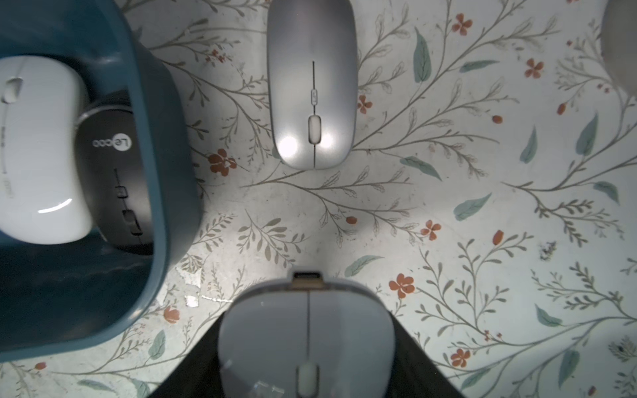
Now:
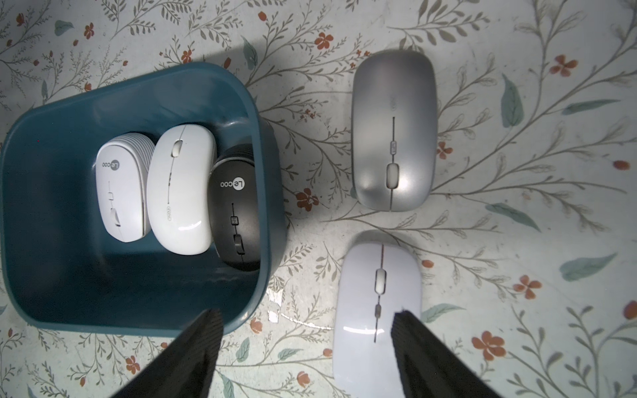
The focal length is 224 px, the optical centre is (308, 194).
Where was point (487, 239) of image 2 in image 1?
[401, 191]
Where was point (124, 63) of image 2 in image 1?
out of view
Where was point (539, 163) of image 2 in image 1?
[442, 117]
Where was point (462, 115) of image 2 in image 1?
[380, 68]
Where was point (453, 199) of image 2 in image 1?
[372, 155]
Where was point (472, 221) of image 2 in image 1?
[389, 175]
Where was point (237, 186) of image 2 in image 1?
[120, 146]
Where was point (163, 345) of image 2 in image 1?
[40, 367]
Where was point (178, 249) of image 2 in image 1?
[39, 238]
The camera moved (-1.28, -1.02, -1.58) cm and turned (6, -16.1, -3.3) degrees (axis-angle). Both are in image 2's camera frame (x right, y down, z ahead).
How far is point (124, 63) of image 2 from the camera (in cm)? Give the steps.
Same point in image 1: out of view, so can't triangulate
Estimated depth ≈ 24.0 cm
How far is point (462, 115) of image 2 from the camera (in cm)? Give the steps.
Same point in image 1: (380, 68)
Lens distortion: small, but non-square pixels can throw off triangulation
Estimated depth ≈ 16.3 cm
